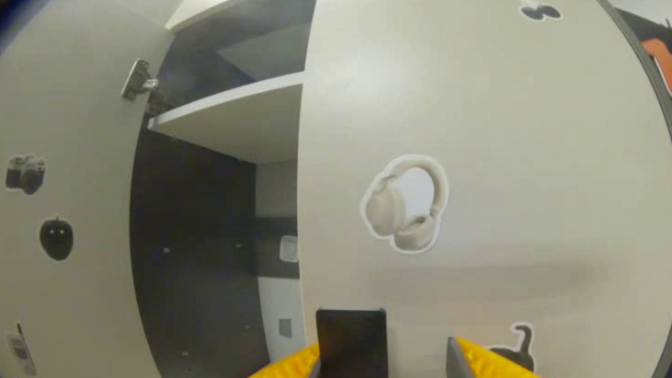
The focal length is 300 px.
Query: Please give distance of point (362, 229) from the white shelf at (240, 119).
Result: Approximately 231 mm
Query: Determine whether point (589, 247) or the white shelf at (240, 119) is closer to the camera.
Result: Point (589, 247)
Query: How far is point (362, 229) from where the picture was taken?
Result: Approximately 145 mm
